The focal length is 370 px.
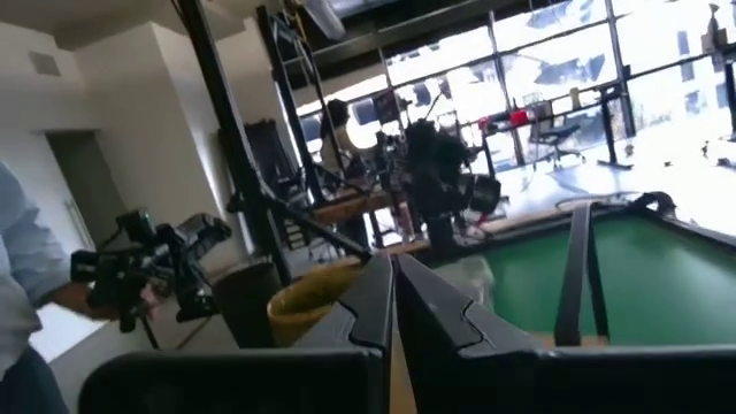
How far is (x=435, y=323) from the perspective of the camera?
0.070 m

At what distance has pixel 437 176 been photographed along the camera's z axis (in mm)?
612

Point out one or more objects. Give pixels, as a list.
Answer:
- brown mug (307, 301)

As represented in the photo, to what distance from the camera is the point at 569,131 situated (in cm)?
384.1

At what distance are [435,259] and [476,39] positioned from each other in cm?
365.5

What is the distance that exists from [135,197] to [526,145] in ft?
13.029

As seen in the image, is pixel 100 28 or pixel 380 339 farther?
pixel 100 28

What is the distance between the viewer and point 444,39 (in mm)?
3798

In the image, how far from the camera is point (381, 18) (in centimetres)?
377.7

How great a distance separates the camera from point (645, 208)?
73.6cm

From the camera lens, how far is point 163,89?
3514mm

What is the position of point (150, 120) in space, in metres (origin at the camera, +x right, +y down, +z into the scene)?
(-2.086, -0.847, 3.548)

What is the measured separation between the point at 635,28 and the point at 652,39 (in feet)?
0.639

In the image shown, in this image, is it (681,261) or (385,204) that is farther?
(385,204)

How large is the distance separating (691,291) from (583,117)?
12.928 ft

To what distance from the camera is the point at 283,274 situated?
2.622 feet

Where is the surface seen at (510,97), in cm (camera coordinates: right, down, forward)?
(146.6, -114.8, 383.2)

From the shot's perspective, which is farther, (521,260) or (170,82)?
(170,82)
